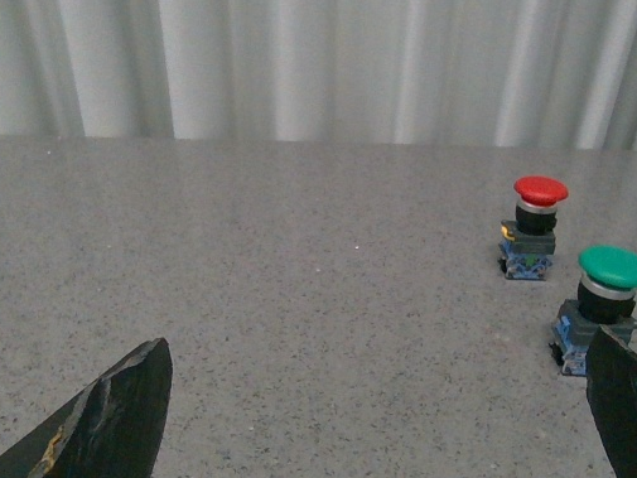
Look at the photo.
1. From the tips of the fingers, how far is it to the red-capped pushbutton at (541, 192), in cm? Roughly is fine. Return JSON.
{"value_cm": 31}
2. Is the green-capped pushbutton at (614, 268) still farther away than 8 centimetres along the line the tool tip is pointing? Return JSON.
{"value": true}
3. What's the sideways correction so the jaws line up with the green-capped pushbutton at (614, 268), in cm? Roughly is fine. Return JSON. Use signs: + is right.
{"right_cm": 15}
